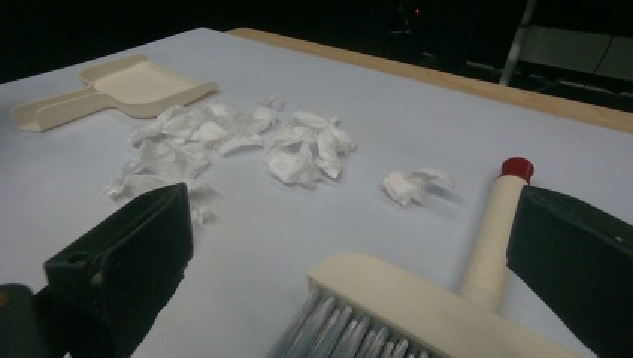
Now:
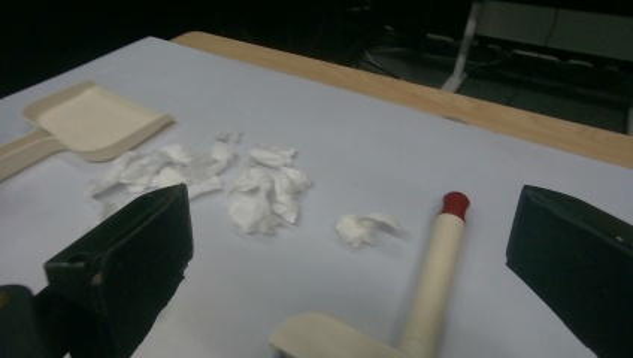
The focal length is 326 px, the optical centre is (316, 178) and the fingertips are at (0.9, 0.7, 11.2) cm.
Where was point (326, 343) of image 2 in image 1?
[371, 284]
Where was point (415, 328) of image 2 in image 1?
[476, 281]
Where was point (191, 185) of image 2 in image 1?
[232, 139]
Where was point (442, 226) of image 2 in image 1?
[504, 187]
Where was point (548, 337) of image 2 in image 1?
out of view
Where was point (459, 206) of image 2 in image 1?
[522, 169]
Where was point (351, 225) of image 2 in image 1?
[400, 181]
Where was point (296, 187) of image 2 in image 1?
[340, 145]
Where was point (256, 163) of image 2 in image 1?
[298, 124]
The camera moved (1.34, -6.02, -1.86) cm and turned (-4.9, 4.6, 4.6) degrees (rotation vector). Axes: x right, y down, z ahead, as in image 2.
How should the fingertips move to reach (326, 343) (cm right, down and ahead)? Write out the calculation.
Same point in image 1: (371, 284)
Lens distortion: small
Corrected for the turn = (371, 284) rotated by (4.9, -4.6, -4.6) degrees = (350, 249)
Disparity in y = 249 - 343 = -94 px
Pixels from centre = 249 - 178 = 71 px
Depth = (focal length × move down - pixels from centre × move ahead) / disparity = (326 × (-6.02) - 71 × (-1.86)) / (-94) = (-1962.52 - (-132.06)) / (-94) = -1830.46 / (-94) = 19.5 cm
Right of the camera = (x - centre x) × depth / focal length = (326 - 316) × 19.5 / 326 = 0.6 cm
Down from the camera = (y - centre y) × depth / focal length = (343 - 178) × 19.5 / 326 = 9.9 cm
From the fingertips = (right, down, depth) - fingertips = (0.6, 9.9, 19.5) - (0.9, 0.7, 11.2) = (-0.3, 9.2, 8.3) cm
Between the fingers? no
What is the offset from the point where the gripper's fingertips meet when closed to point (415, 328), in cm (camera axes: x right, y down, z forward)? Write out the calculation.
Same point in image 1: (476, 281)
Lens distortion: small
Corrected for the turn = (476, 281) rotated by (4.9, -4.6, -4.6) degrees = (448, 237)
Disparity in y = 237 - 328 = -91 px
Pixels from centre = 237 - 178 = 59 px
Depth = (focal length × move down - pixels from centre × move ahead) / disparity = (326 × (-6.02) - 59 × (-1.86)) / (-91) = (-1962.52 - (-109.74)) / (-91) = -1852.78 / (-91) = 20.4 cm
Right of the camera ≈ 6.3 cm
Down from the camera ≈ 9.5 cm
From the fingertips = (right, down, depth) - fingertips = (6.3, 9.5, 20.4) - (0.9, 0.7, 11.2) = (5.4, 8.8, 9.2) cm
Between the fingers? no
